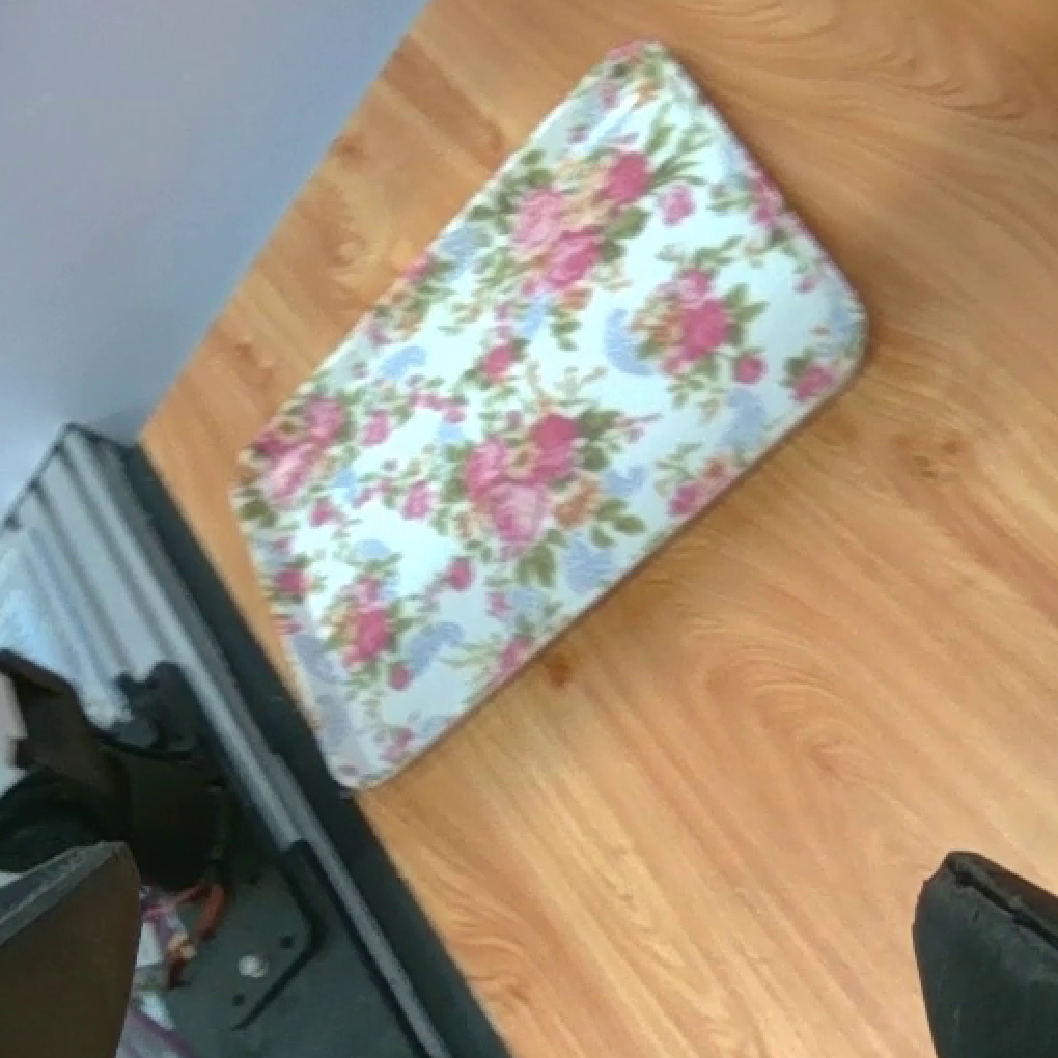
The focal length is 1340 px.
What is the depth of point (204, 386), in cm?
75.3
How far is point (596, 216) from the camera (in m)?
0.585
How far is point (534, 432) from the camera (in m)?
0.583
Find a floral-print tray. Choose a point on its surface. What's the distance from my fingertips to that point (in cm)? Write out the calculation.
Where the fingertips would meet: at (516, 877), depth: about 14.9 cm
Floral-print tray: at (608, 341), depth: about 56.7 cm
Ahead = object depth - fingertip depth = 56.7 - 14.9 = 41.8 cm
Right of the fingertips: about 3.7 cm
Down from the fingertips: about -17.9 cm
Straight-line distance = sqrt(ahead^2 + right^2 + down^2) = sqrt(41.8^2 + 3.7^2 + (-17.9)^2) = 45.6 cm
